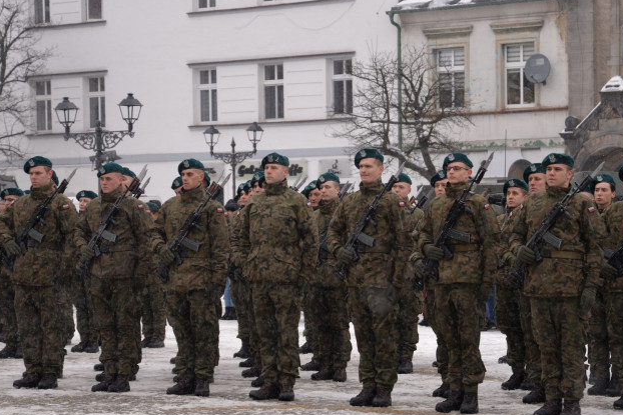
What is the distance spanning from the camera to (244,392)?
44.5 feet

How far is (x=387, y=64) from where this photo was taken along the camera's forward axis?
136 feet

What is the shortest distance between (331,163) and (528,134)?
6297 millimetres

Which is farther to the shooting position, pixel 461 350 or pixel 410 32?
pixel 410 32

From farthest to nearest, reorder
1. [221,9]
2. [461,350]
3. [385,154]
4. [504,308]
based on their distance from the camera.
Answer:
[221,9], [385,154], [504,308], [461,350]

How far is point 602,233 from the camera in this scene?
1164 centimetres

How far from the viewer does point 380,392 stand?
12321 mm

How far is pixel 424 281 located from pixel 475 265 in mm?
630

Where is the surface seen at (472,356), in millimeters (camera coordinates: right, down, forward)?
(1296, 1203, 11870)

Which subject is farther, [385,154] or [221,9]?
[221,9]

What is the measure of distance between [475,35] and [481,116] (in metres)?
2.25

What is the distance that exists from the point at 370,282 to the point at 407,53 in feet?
97.6

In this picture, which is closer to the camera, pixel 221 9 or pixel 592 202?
pixel 592 202

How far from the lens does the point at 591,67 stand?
38616 millimetres

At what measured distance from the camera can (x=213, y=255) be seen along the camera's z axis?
1321 centimetres

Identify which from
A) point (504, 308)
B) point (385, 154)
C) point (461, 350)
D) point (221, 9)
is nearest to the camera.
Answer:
point (461, 350)

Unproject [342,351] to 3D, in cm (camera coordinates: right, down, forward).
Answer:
(31, 145, 1484)

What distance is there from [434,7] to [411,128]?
145 inches

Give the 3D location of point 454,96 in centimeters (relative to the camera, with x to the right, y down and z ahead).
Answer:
(395, -308, 4079)

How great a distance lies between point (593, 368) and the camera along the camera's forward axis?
13.2 m

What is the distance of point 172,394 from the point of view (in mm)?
13230

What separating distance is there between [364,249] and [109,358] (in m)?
2.82

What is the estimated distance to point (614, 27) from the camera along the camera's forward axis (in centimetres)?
3843
